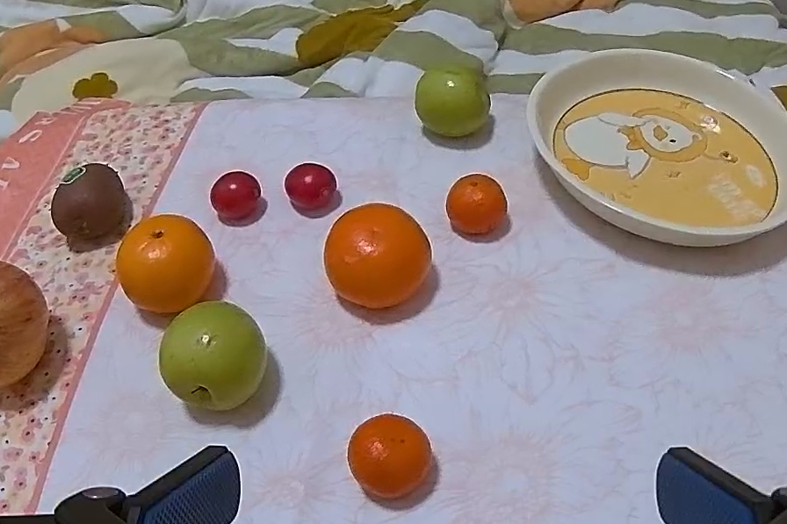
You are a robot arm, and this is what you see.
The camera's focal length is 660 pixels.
Q1. Which vertical rule-of-thirds line is the kiwi at (x=89, y=203) nearer to: right or left?
A1. Left

Q2. Does nudging the kiwi at (x=89, y=203) toward the right edge of the picture mean closing in on the smaller green apple at (x=452, y=101) sideways?
A2. Yes

Q3. A horizontal scan of the image sees the smaller green apple at (x=452, y=101) before the large green apple at (x=212, y=355). At which edge, left or right, does the scan finish?
A3. Left

